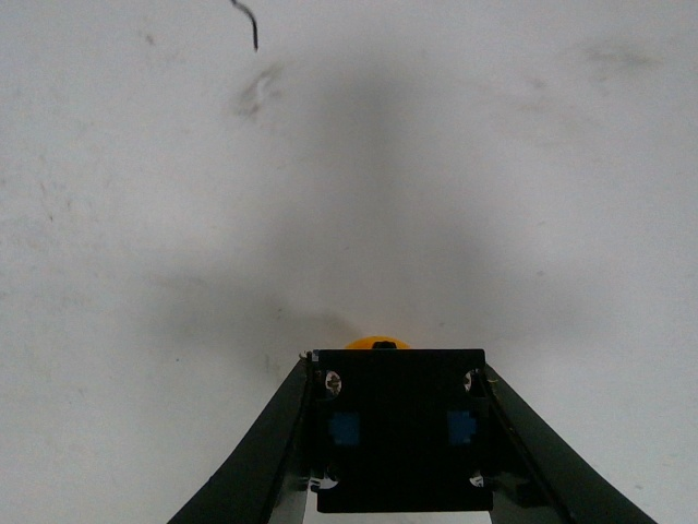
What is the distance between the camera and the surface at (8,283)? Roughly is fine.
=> Roughly 7 in.
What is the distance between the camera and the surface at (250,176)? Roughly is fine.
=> Roughly 7 in.
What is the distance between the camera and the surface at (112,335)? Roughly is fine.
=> Roughly 7 in.
